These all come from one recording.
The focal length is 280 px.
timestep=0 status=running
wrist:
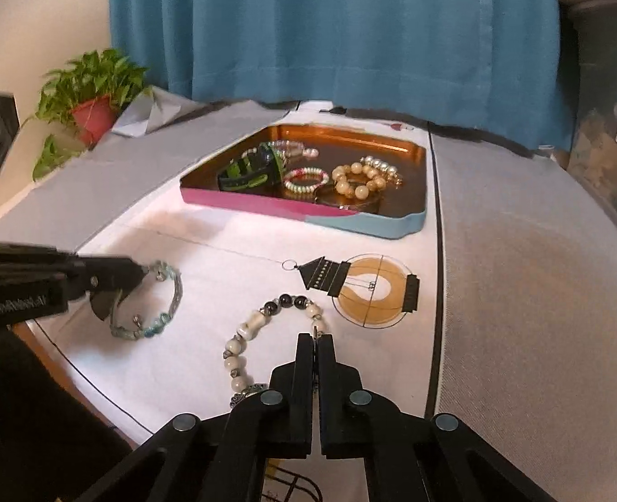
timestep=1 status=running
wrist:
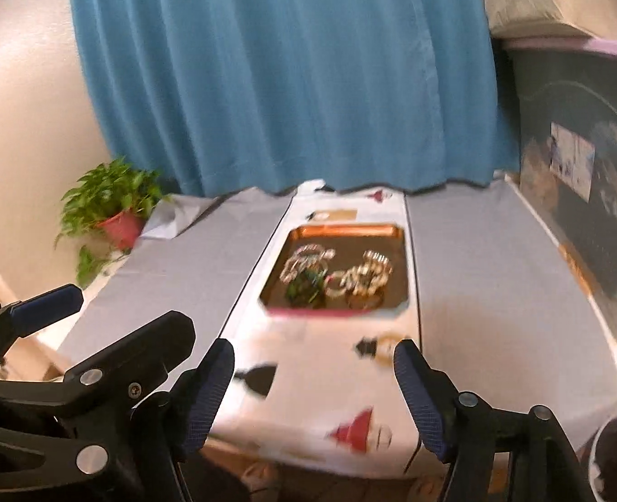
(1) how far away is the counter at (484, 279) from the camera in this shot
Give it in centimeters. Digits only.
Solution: 41.6
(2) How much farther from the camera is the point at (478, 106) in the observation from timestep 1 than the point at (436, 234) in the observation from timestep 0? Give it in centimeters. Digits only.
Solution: 30.7
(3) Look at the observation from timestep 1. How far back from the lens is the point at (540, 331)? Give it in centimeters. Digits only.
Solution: 29.8
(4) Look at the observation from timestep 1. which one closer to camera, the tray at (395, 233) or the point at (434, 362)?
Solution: point at (434, 362)
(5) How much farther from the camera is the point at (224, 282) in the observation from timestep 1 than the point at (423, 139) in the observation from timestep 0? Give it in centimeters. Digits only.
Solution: 9.9
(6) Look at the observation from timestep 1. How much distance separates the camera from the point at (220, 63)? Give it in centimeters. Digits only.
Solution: 65.3
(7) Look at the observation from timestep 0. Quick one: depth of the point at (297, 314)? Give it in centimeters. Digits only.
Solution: 15.7
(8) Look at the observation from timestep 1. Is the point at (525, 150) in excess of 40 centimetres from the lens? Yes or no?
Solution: Yes
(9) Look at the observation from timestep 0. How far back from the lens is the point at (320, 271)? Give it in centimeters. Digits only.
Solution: 18.5
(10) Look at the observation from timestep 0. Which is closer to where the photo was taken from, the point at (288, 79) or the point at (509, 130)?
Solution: point at (509, 130)
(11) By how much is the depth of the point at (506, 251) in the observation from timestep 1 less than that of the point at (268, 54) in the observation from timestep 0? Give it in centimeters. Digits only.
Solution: 9.0
